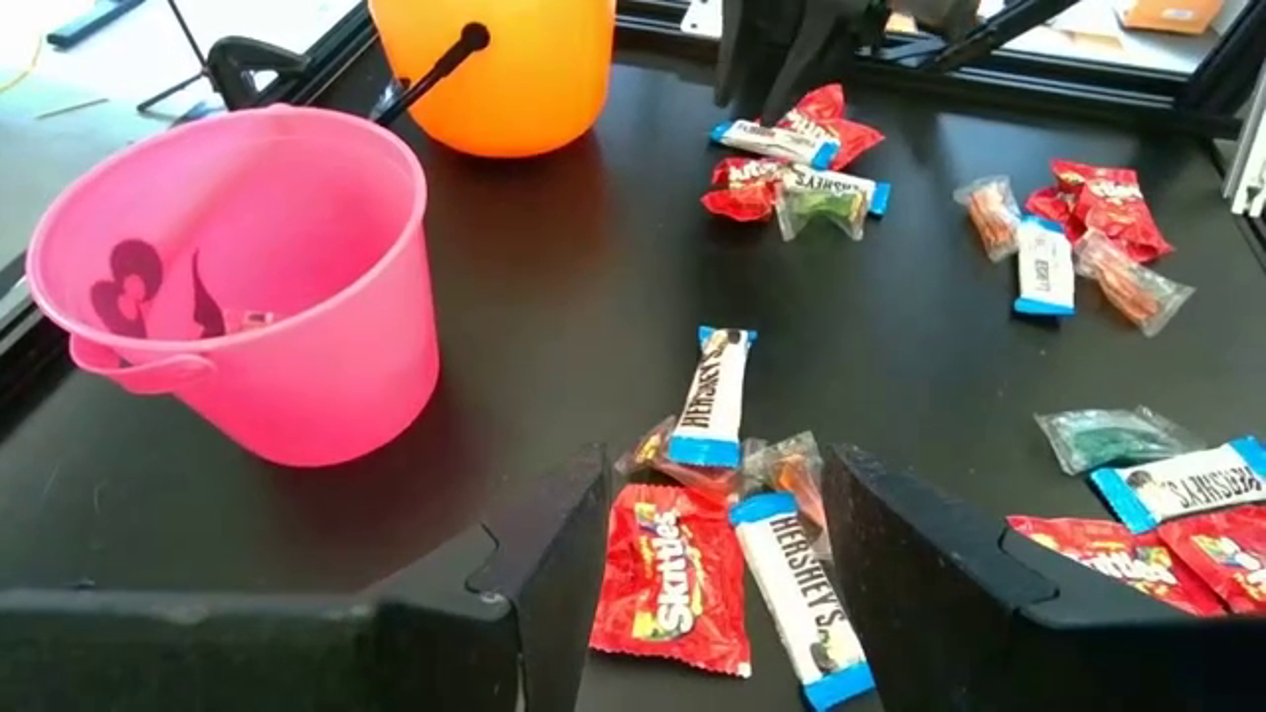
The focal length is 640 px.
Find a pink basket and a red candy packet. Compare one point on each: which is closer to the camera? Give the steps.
Pink basket: pixel (230, 275), depth ≈ 33.1 cm
Red candy packet: pixel (669, 602), depth ≈ 27.0 cm
Depths: 27.0 < 33.1
Closer to the camera: red candy packet
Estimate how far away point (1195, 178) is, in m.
0.495
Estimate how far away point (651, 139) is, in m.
0.496
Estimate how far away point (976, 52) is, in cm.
52.5
